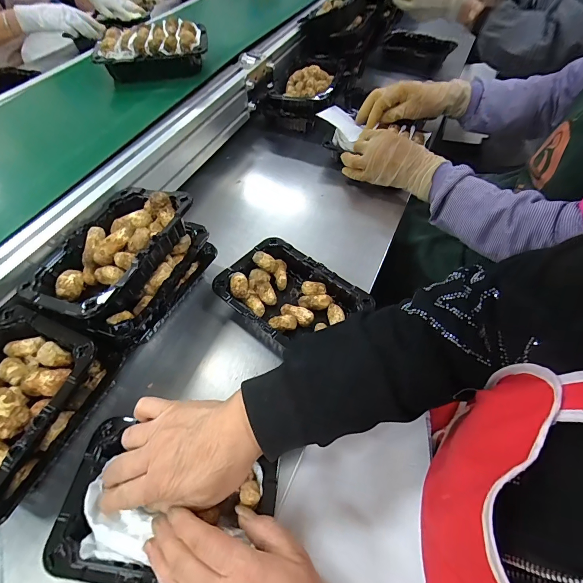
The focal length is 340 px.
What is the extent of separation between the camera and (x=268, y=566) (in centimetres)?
24.6

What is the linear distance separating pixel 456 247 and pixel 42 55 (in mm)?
1259

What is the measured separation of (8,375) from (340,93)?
0.810m

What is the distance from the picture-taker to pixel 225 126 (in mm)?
651

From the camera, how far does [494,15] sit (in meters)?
0.737

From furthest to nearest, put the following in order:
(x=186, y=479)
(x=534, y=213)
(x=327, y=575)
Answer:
(x=534, y=213)
(x=327, y=575)
(x=186, y=479)

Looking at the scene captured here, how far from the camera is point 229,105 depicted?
0.632 meters

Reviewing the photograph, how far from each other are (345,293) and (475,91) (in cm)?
47.7

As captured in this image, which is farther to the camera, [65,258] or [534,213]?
[534,213]

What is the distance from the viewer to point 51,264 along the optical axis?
0.387 m

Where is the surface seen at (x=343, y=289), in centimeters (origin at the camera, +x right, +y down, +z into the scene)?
(6.9, -0.3, 44.3)

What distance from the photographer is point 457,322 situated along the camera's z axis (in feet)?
0.886

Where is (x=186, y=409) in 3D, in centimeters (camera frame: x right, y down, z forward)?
(-9.8, 11.1, 31.4)

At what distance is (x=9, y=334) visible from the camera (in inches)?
13.95

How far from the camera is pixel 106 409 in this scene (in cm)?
39.5

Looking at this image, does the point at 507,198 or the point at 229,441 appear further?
the point at 507,198

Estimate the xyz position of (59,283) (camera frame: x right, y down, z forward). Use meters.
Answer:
(-0.256, -0.009, 0.370)

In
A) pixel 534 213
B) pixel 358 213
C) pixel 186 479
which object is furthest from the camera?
pixel 358 213

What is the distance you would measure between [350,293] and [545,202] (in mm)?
278

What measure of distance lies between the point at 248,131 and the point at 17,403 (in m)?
0.596

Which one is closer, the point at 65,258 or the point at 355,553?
the point at 355,553

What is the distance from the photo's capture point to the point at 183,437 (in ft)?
0.967

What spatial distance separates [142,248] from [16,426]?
204mm
